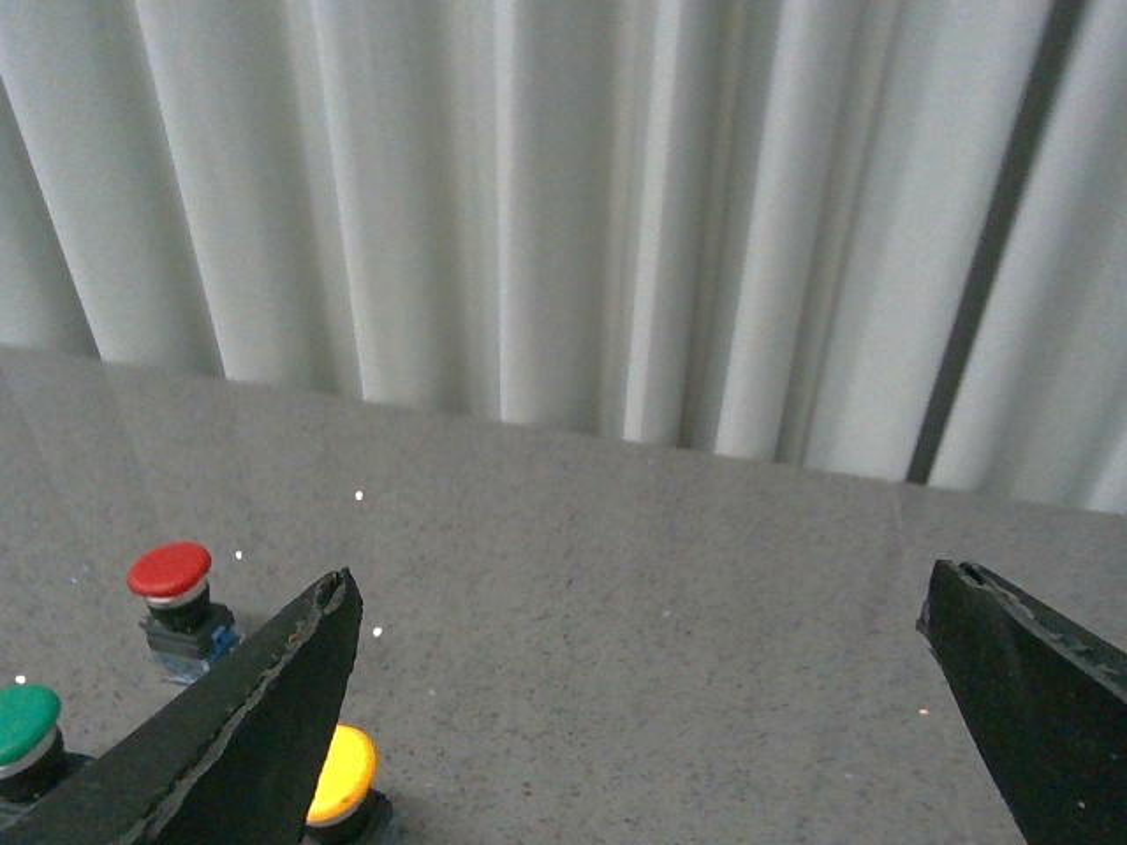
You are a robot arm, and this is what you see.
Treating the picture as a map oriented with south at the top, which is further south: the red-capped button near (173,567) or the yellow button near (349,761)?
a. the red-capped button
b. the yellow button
a.
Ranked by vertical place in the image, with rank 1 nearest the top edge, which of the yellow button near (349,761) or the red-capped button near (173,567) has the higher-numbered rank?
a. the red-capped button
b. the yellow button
b.
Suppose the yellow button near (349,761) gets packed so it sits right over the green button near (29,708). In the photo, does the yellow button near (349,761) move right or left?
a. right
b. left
b.
